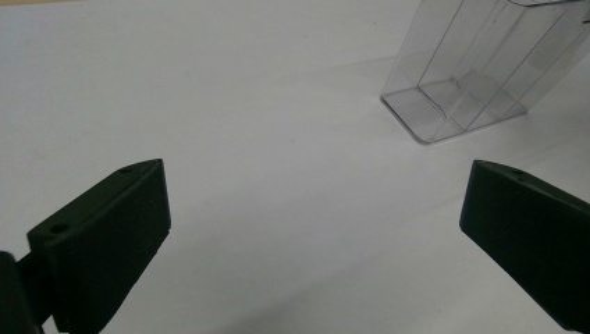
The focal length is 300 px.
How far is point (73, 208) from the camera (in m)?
0.064
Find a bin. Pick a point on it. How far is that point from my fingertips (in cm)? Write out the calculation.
Where the fingertips would meet: at (322, 184), depth ~ 11.2 cm
Bin: at (480, 77), depth ~ 18.0 cm
Ahead = object depth - fingertip depth = 18.0 - 11.2 = 6.8 cm
Right of the fingertips ~ 10.2 cm
Down from the fingertips ~ -6.1 cm
Total distance = sqrt(ahead**2 + right**2 + down**2) = sqrt(6.8**2 + 10.2**2 + (-6.1)**2) = 13.7 cm
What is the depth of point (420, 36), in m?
0.200
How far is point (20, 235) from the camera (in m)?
0.147
